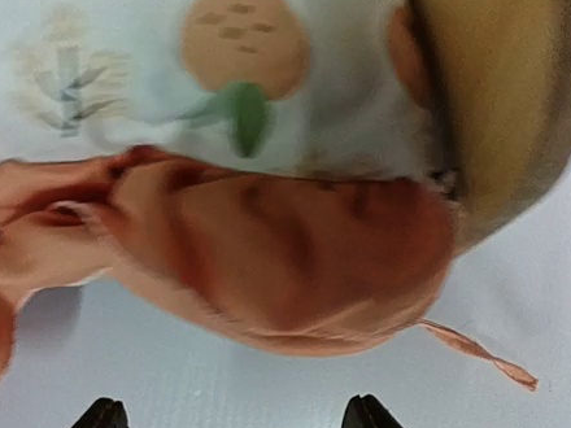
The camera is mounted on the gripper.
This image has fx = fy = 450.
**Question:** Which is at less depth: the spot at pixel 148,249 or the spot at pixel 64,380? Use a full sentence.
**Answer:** Out of the spot at pixel 148,249 and the spot at pixel 64,380, closest to the camera is the spot at pixel 148,249.

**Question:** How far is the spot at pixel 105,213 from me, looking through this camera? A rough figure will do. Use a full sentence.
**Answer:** The range from the camera to the spot at pixel 105,213 is 12cm.

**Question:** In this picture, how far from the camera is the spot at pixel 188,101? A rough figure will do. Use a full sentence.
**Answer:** The camera is separated from the spot at pixel 188,101 by 11cm.

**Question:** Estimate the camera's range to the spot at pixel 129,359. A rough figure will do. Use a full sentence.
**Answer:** The scene depth at the spot at pixel 129,359 is 23cm.

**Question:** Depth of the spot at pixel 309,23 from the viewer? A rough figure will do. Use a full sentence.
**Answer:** The distance from the camera to the spot at pixel 309,23 is 10cm.

